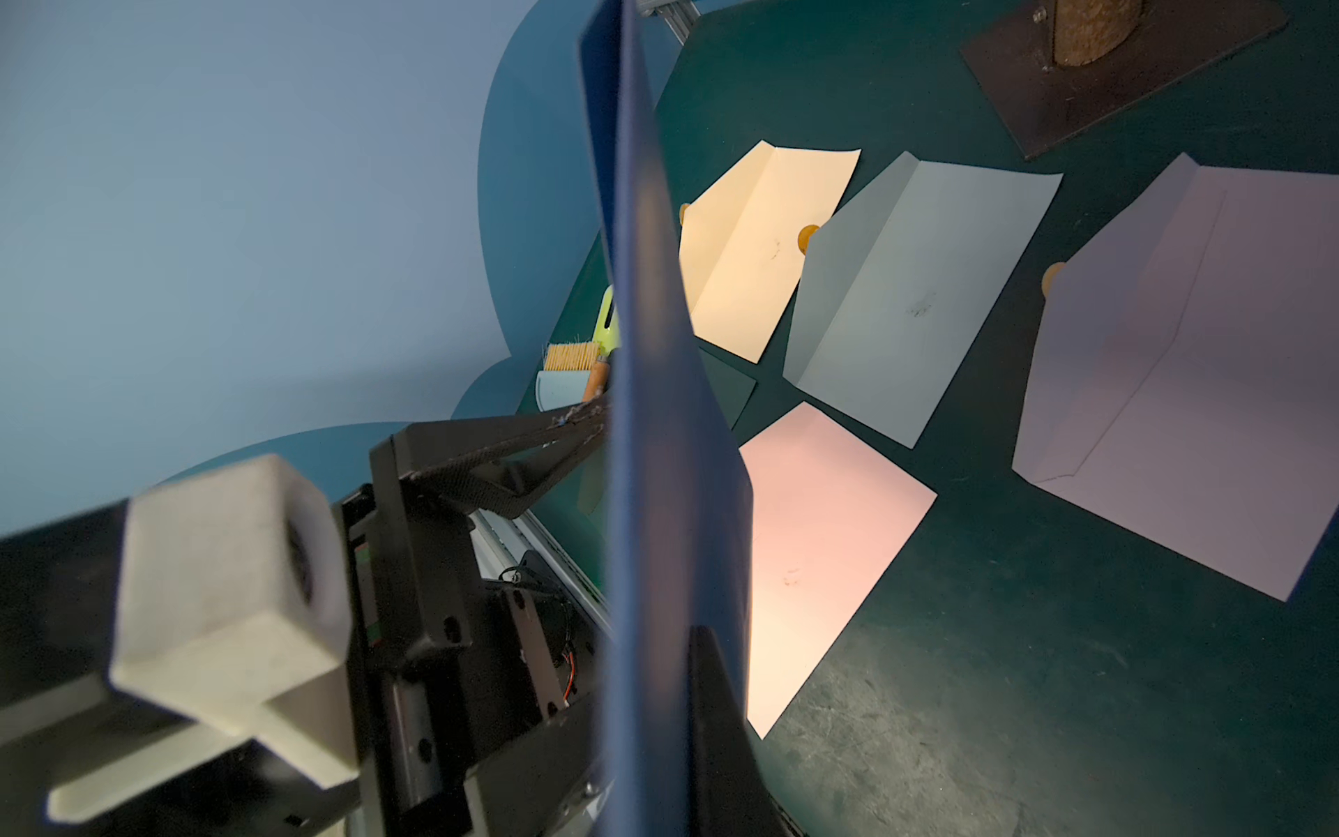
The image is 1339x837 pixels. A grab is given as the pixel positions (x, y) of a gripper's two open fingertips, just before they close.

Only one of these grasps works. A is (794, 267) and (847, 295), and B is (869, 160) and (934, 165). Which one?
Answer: A

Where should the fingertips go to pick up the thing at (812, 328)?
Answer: [[800, 255], [872, 258]]

